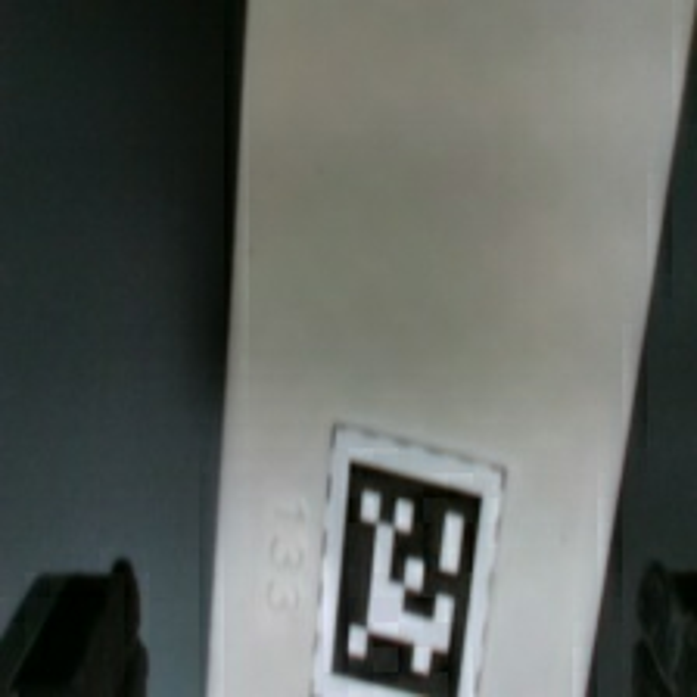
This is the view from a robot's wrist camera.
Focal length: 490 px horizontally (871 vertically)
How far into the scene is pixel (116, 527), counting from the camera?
It's 4.8 inches away.
